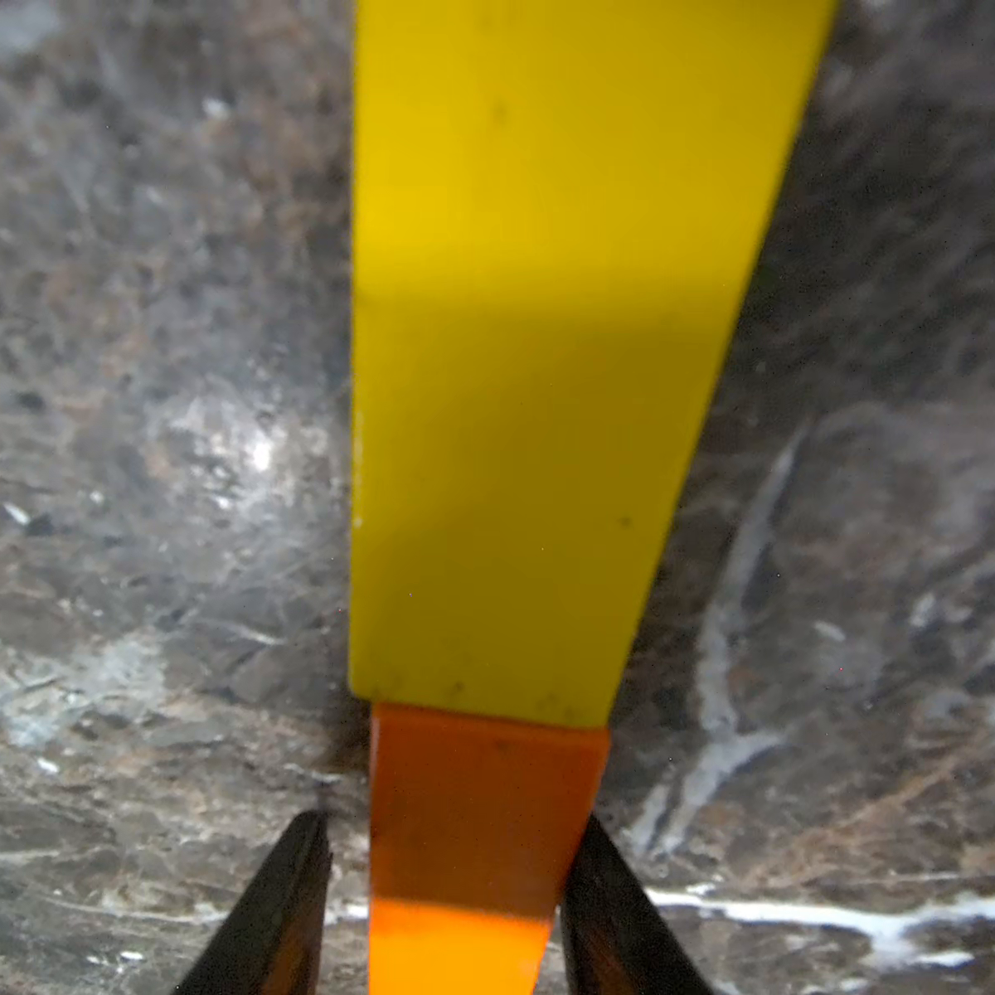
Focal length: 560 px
wrist frame vert delta from the tool axis to the orange bar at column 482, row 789: 2.7cm up
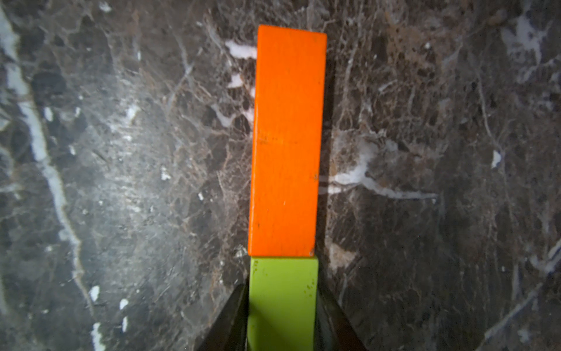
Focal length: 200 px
wrist frame vert delta from the tool axis to the orange block at column 291, row 50: 9.6cm up
